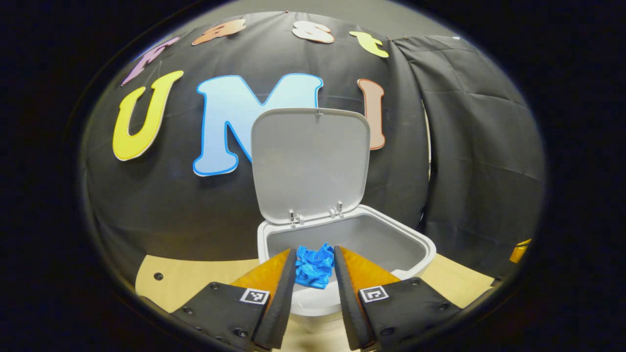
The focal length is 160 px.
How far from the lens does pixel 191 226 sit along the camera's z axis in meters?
0.36

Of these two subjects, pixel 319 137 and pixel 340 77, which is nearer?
pixel 319 137

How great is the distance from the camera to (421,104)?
0.58m

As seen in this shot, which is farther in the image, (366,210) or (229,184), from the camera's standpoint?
(229,184)

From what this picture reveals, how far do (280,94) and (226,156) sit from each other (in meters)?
0.26

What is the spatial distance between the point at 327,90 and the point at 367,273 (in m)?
0.56

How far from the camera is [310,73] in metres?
0.42

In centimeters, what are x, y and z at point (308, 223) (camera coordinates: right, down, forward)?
(-0.8, 9.3, 29.1)

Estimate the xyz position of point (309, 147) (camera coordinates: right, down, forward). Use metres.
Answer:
(-0.006, -0.064, 0.256)

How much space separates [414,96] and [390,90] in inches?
6.47

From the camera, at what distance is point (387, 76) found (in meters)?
0.54

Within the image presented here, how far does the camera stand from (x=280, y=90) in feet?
1.31

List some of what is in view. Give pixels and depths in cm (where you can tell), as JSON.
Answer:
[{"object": "bin", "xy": [420, 244], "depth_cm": 18.5}, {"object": "blue crumpled paper", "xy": [314, 266]}]

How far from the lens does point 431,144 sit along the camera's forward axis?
1.960 ft

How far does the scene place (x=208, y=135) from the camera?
0.34 m

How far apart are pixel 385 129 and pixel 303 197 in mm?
513

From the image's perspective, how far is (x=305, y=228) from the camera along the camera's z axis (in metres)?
0.29

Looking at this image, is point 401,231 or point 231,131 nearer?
point 401,231
